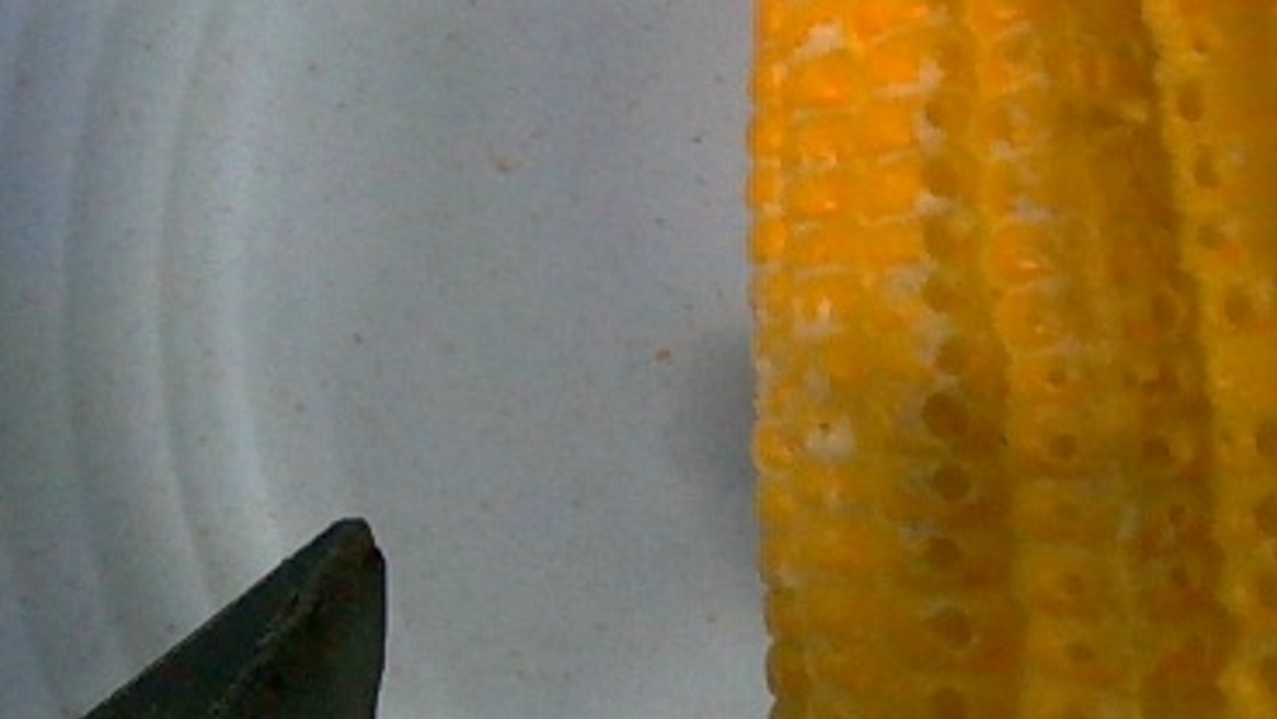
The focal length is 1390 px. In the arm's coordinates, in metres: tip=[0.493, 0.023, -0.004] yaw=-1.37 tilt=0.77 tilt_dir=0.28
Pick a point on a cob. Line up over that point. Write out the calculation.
Cob: at (1115, 331)
Spot straight below the gripper: (945, 552)
Gap right in the image ≈ 0.008 m
Gap up in the image ≈ 0.012 m
Image right, in the arm's axes = (cos(yaw), sin(yaw)) = (cos(-1.37), sin(-1.37)) = (0.199, -0.980)
Image up, in the arm's axes = (-sin(yaw), cos(yaw)) = (0.980, 0.199)
Move = gap right × image right + gap up × image up = 0.008 × (0.199, -0.980) + 0.012 × (0.980, 0.199) = (0.013, -0.005) m
New position = tip + move = (0.493, 0.023) + (0.013, -0.005) = (0.506, 0.018) m
Distance to move = √(0.013² + (-0.005)²) = 0.014 m
Lined up already (within 0.02 m)? 0.014 < 0.02, so yes
